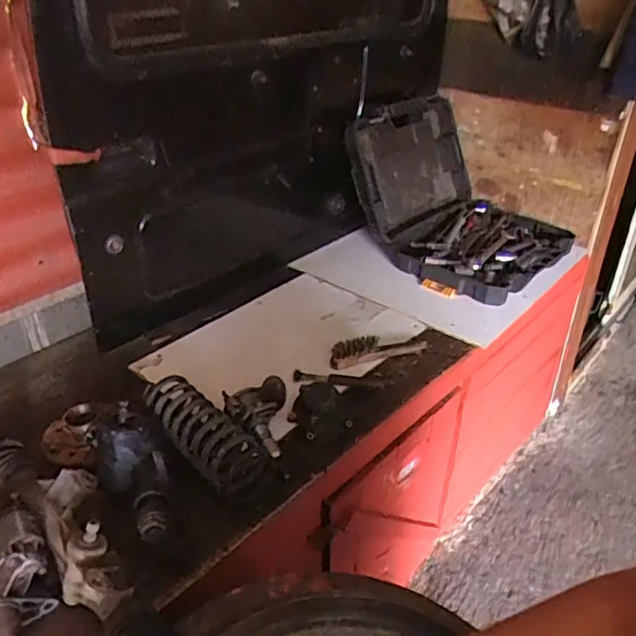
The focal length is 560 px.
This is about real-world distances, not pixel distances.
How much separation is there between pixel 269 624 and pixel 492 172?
1364 millimetres

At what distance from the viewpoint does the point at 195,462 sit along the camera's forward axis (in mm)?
835

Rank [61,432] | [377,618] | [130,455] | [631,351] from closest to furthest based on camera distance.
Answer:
1. [377,618]
2. [130,455]
3. [61,432]
4. [631,351]

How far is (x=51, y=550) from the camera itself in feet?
2.34

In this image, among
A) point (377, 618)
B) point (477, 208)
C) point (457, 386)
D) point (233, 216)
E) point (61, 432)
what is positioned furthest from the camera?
point (477, 208)

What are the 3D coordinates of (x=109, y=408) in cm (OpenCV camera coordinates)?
(-34.4, 14.8, 92.2)

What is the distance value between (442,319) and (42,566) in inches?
35.44

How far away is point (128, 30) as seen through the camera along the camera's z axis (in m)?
0.92

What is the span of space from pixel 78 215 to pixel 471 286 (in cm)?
83.9

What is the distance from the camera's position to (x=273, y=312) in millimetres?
1231

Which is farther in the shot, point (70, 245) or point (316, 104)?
point (316, 104)

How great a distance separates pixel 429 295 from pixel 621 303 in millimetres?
1238

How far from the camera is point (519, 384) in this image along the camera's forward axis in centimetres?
155.8

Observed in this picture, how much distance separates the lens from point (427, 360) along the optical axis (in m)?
1.13

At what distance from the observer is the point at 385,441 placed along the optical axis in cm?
101.1

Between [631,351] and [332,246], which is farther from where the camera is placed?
[631,351]

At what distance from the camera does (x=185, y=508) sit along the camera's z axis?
78.0cm

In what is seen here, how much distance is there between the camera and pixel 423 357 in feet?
3.73

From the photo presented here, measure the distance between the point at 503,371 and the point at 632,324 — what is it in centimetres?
110.7

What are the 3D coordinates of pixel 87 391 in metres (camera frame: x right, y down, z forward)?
(-0.421, 0.134, 1.024)

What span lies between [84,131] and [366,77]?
0.95m

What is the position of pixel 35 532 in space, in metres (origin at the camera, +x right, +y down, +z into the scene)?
(-0.354, 0.268, 0.701)

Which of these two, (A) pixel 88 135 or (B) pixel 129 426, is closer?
(B) pixel 129 426
